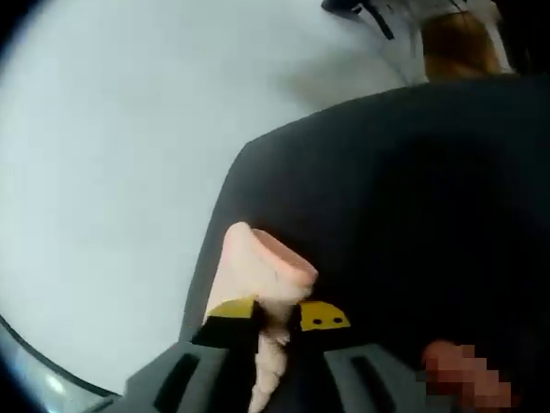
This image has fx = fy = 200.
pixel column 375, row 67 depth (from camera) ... 61 cm
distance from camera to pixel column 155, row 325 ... 44 cm
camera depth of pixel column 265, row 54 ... 41 cm
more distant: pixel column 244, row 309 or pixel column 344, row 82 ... pixel column 344, row 82
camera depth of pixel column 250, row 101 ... 44 cm
